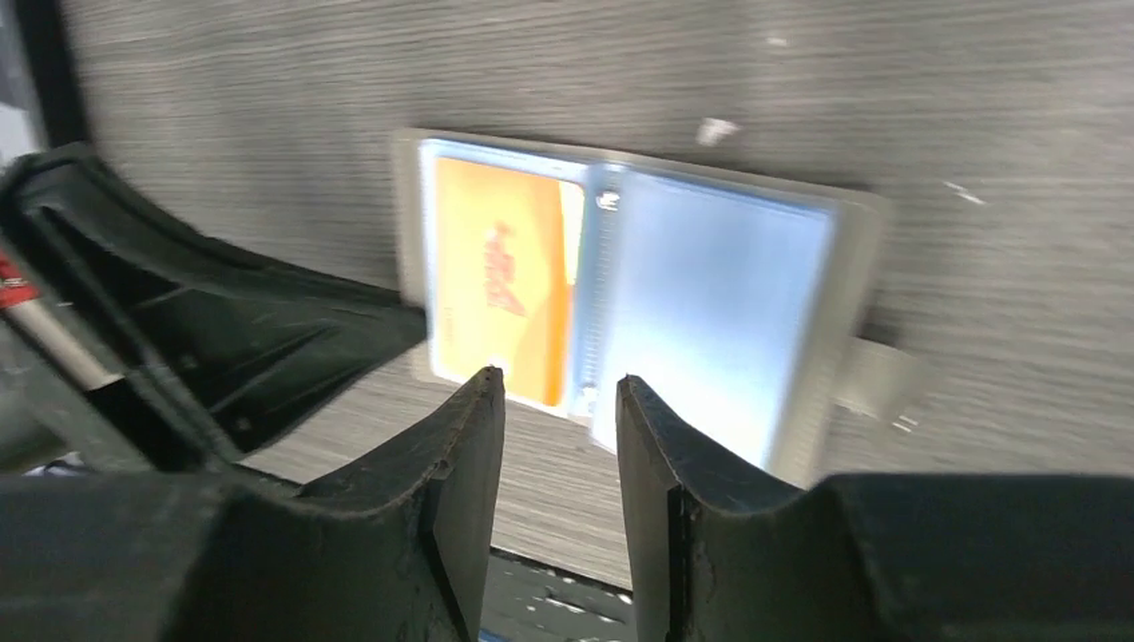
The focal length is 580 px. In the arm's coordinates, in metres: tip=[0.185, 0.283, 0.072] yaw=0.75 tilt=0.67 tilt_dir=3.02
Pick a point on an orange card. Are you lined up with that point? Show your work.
Orange card: at (506, 207)
Where the gripper would land if it went straight down: (626, 327)
Error right in the image ≈ -0.043 m
Error up in the image ≈ 0.035 m
Image right, in the arm's axes = (cos(yaw), sin(yaw)) = (cos(0.75), sin(0.75)) = (0.732, 0.682)
Image up, in the arm's axes = (-sin(yaw), cos(yaw)) = (-0.682, 0.732)
Move = error right × image right + error up × image up = -0.043 × (0.732, 0.682) + 0.035 × (-0.682, 0.732) = (-0.055, -0.004) m
Goal = tip + move = (0.185, 0.283) + (-0.055, -0.004) = (0.130, 0.279) m
Distance to move = √((-0.055)² + (-0.004)²) = 0.055 m
Lined up (within 0.02 m)? 0.055 ≥ 0.02, so no
